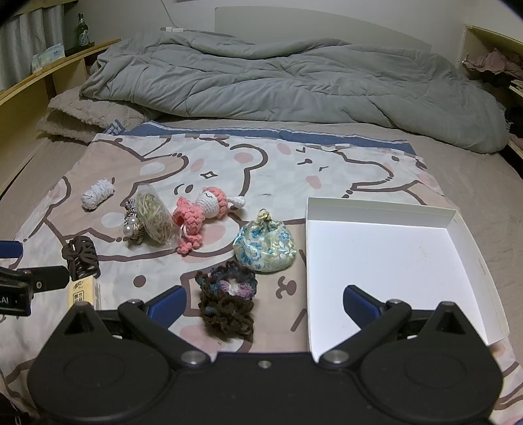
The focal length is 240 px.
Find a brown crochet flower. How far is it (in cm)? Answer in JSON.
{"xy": [226, 300], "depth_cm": 26.2}
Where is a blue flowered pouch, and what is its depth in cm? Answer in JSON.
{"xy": [264, 248], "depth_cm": 34.1}
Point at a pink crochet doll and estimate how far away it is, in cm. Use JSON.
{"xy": [199, 219], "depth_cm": 36.2}
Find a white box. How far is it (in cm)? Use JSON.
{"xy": [471, 248], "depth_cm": 32.2}
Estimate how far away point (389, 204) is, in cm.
38.4
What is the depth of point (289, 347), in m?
0.27
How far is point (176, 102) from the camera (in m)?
0.67
